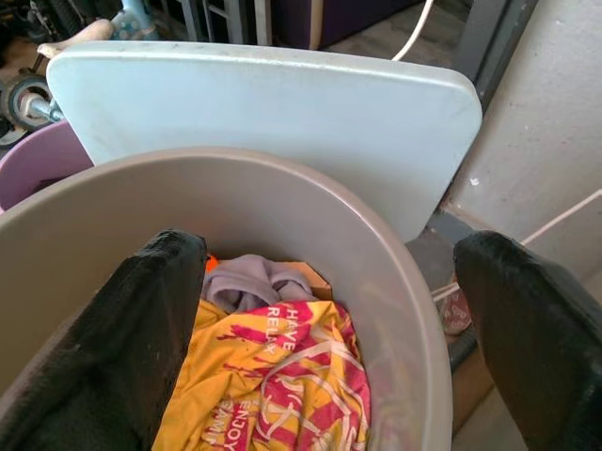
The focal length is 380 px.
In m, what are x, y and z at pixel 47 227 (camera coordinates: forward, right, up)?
(0.309, -0.205, -0.006)

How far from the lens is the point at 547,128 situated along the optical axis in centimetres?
71.4

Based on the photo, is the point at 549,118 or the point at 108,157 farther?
the point at 549,118

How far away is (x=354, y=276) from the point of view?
0.339 m

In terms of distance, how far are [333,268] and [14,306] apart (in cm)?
26.5

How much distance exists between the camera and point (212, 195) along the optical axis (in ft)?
1.218

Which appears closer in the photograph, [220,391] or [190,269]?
[190,269]

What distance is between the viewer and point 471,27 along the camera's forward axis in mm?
628

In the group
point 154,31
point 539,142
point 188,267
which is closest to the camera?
point 188,267

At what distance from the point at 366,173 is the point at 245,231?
0.445 feet

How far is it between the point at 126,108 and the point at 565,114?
0.713 metres

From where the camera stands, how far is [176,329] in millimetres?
83

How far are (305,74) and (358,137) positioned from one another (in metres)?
0.075

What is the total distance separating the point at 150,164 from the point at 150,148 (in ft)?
0.194

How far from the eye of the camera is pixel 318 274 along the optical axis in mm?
384

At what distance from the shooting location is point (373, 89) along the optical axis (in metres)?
0.325

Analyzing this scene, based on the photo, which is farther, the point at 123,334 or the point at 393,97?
the point at 393,97

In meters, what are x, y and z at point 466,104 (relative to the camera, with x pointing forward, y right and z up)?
(0.323, 0.138, 0.098)

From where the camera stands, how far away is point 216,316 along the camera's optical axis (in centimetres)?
36.2

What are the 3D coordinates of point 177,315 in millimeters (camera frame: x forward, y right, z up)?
(83, -27, -20)

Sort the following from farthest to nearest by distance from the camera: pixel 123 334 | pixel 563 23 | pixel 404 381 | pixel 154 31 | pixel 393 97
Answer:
1. pixel 154 31
2. pixel 563 23
3. pixel 393 97
4. pixel 404 381
5. pixel 123 334

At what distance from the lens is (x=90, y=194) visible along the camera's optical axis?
0.321 metres

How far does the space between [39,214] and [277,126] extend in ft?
0.682
